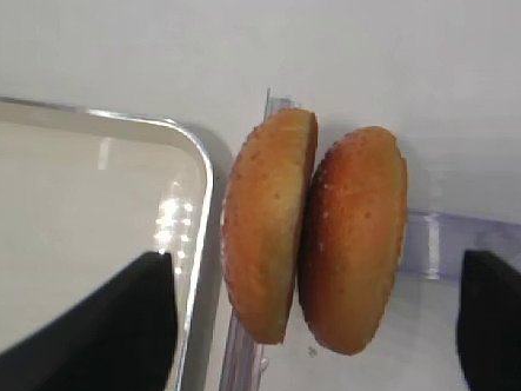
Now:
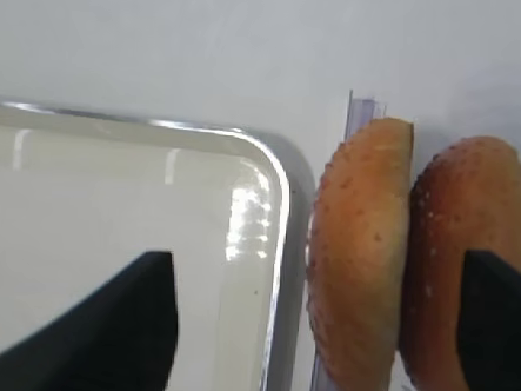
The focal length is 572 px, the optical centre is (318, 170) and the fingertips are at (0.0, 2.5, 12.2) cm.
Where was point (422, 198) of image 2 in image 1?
[321, 175]
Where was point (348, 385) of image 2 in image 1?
[252, 323]
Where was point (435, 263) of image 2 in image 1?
[327, 223]
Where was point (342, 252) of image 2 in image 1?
[249, 208]
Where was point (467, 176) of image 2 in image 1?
[354, 154]
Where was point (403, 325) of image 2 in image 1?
[300, 273]
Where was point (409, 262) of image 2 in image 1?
[306, 222]
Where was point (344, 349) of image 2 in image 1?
[248, 288]
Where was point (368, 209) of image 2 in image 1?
[271, 174]
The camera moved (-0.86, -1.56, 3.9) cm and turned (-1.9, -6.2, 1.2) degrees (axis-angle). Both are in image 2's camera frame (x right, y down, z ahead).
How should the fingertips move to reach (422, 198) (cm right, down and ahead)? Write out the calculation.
Same point in image 1: (321, 175)
Lens distortion: small
With the camera's turn undone = (321, 175) rotated by (1.9, 6.2, -1.2) degrees = (383, 155)
Disparity in y = 155 - 198 = -43 px
Pixels from centre = 155 - 170 = -15 px
Depth = (focal length * move down - pixels from centre * move ahead) / disparity = (572 * (-1.56) - (-15) * 3.9) / (-43) = (-892.32 - (-58.5)) / (-43) = -833.82 / (-43) = 19.4 cm
Right of the camera = (x - centre x) * depth / focal length = (422 - 318) * 19.4 / 572 = 3.5 cm
Down from the camera = (y - centre y) * depth / focal length = (198 - 170) * 19.4 / 572 = 0.9 cm
Offset = (right, down, depth) - fingertips = (3.5, 0.9, 19.4) - (0.0, 2.5, 12.2) = (3.5, -1.6, 7.2) cm
If I closed now, would that point be between the fingertips? no
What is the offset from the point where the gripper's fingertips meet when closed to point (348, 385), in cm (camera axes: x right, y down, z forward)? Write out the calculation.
Same point in image 1: (252, 323)
Lens distortion: small
With the camera's turn undone = (252, 323) rotated by (1.9, 6.2, -1.2) degrees = (317, 303)
Disparity in y = 303 - 385 = -82 px
Pixels from centre = 303 - 170 = 133 px
Depth = (focal length * move down - pixels from centre * move ahead) / disparity = (572 * (-1.56) - 133 * 3.9) / (-82) = (-892.32 - 518.7) / (-82) = -1411.02 / (-82) = 17.2 cm
Right of the camera = (x - centre x) * depth / focal length = (348 - 318) * 17.2 / 572 = 0.9 cm
Down from the camera = (y - centre y) * depth / focal length = (385 - 170) * 17.2 / 572 = 6.5 cm
Offset = (right, down, depth) - fingertips = (0.9, 6.5, 17.2) - (0.0, 2.5, 12.2) = (0.9, 4.0, 5.0) cm
If I closed now, would that point be between the fingertips? no
